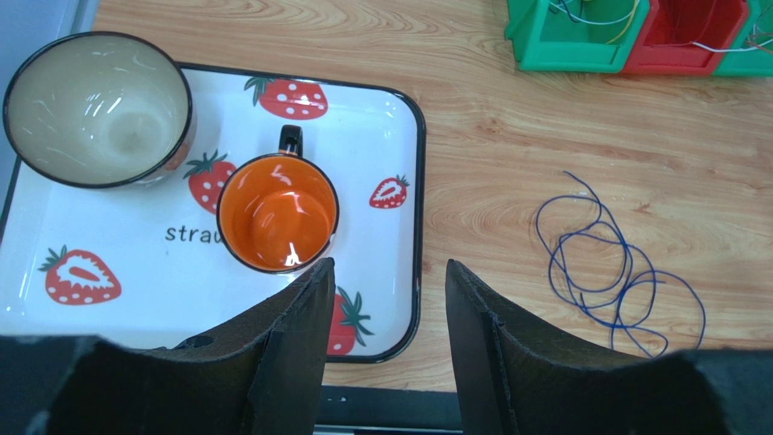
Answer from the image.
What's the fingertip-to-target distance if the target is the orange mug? 239 millimeters
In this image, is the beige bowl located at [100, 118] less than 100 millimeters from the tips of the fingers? no
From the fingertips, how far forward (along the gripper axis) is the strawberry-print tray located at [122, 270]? 101 millimeters
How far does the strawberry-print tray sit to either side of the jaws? 236 millimeters left
